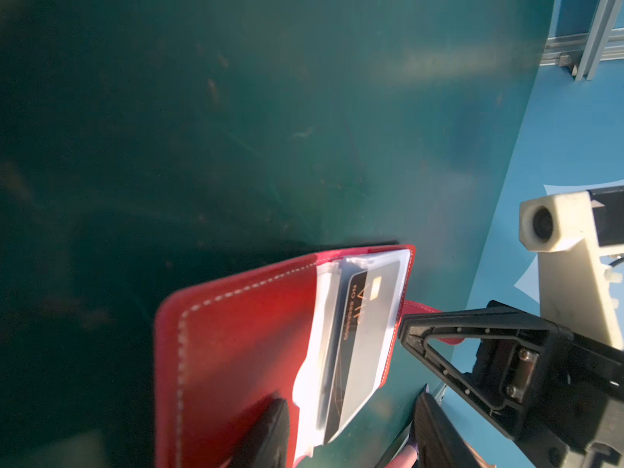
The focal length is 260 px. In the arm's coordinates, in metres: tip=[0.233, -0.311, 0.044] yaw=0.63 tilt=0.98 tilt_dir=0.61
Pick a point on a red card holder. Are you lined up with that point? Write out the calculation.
Red card holder: at (231, 325)
Spot straight below the gripper: (308, 364)
Offset right in the picture ≈ -0.024 m
Offset up in the picture ≈ 0.038 m
Picture right, in the arm's axes = (cos(yaw), sin(yaw)) = (cos(0.63), sin(0.63)) = (0.808, 0.589)
Picture up, in the arm's axes = (-sin(yaw), cos(yaw)) = (-0.589, 0.808)
Move = offset right × picture right + offset up × picture up = -0.024 × (0.808, 0.589) + 0.038 × (-0.589, 0.808) = (-0.042, 0.017) m
Goal = tip + move = (0.233, -0.311) + (-0.042, 0.017) = (0.191, -0.294) m
Length of the move = √((-0.042)² + 0.017²) = 0.045 m
Lined up (within 0.02 m)? 0.045 ≥ 0.02, so no
